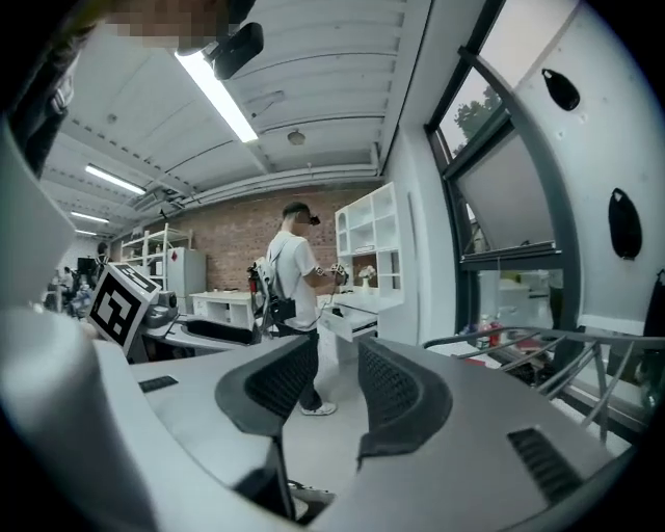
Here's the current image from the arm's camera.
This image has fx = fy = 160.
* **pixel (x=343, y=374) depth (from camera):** 1326 mm.
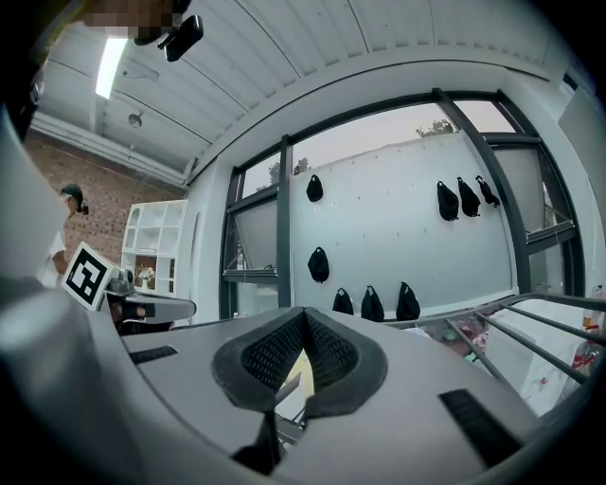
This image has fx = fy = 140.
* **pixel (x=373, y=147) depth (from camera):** 1005 mm.
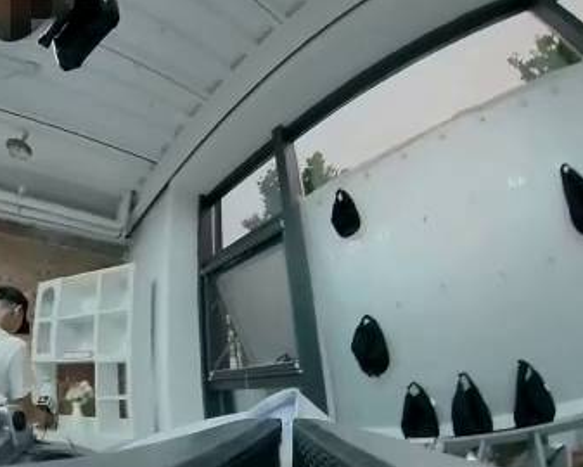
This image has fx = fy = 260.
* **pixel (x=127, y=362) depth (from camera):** 1316 mm.
